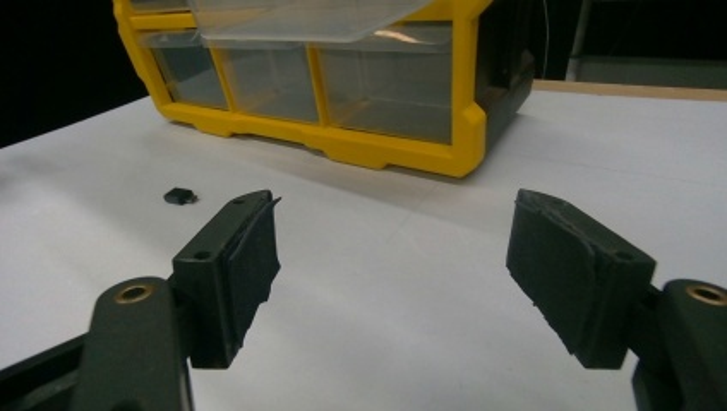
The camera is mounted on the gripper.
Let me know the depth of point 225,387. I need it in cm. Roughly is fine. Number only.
16
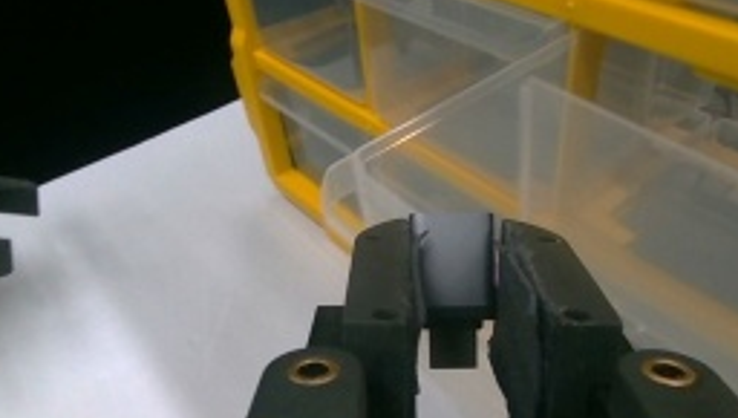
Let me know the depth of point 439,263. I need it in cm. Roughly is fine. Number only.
10
